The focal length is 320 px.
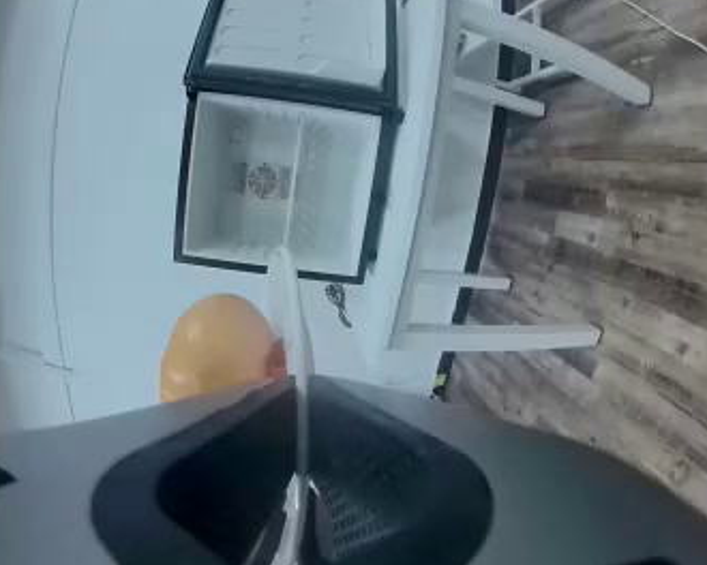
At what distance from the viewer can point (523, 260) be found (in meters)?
1.180

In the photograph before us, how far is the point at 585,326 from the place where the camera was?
0.866 metres

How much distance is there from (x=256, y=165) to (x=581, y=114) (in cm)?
104.5

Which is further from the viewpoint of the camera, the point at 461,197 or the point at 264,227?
the point at 461,197

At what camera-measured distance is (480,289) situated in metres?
1.414

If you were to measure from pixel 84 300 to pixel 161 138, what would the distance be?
0.789 m

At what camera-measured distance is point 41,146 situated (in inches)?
33.96

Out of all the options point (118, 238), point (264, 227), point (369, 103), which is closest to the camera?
point (369, 103)

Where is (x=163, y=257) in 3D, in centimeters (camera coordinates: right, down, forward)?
(-73.9, -7.6, 113.7)

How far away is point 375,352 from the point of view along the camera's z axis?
2.075 ft

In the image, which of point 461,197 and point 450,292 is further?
point 450,292

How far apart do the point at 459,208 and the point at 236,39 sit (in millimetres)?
1120

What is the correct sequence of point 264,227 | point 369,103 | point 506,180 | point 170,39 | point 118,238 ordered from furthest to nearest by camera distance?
point 506,180 → point 118,238 → point 170,39 → point 264,227 → point 369,103

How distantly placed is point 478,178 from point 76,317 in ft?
6.088

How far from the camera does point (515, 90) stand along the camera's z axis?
3.690 ft

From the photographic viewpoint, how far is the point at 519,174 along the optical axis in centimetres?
119.2

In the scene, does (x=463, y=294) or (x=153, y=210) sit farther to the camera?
(x=463, y=294)

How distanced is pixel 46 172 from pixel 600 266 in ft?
6.581

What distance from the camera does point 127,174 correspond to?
0.992m

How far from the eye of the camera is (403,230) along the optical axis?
54.2 centimetres

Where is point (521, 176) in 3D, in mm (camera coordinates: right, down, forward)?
(674, -392, 1175)

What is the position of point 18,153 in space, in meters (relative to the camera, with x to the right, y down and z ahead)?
(-1.379, -0.471, 0.842)

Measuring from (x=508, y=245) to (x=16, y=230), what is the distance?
82.51 inches
